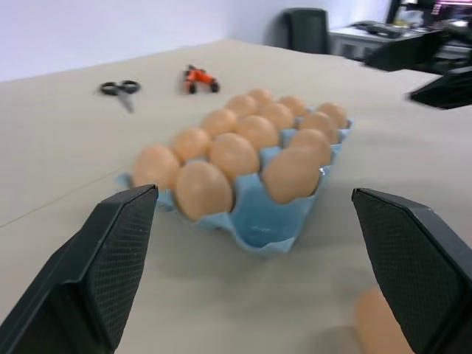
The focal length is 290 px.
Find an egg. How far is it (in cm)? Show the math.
Location: (203, 192)
Opposite edges: (194, 160), (209, 214)
Span in the image = √((209 − 194)² + (214 − 160)²) = 56 px
Real span ≈ 3.9 cm
Depth = focal length × real span ÷ span in the image = 290 × 3.9 ÷ 56 = 20.2 cm
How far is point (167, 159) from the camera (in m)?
0.215
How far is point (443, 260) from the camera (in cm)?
6.1
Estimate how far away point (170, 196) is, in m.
0.205
